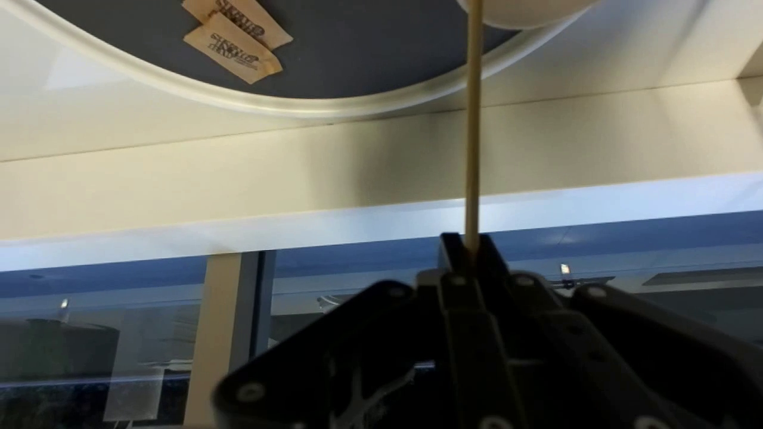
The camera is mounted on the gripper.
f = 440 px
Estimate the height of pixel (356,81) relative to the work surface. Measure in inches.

about 0.8 inches

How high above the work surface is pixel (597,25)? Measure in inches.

about 0.0 inches

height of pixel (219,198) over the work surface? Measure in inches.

about 2.8 inches

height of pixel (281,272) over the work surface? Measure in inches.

about 3.5 inches

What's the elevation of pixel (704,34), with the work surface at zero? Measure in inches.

about 0.0 inches

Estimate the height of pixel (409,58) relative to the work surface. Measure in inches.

about 0.8 inches

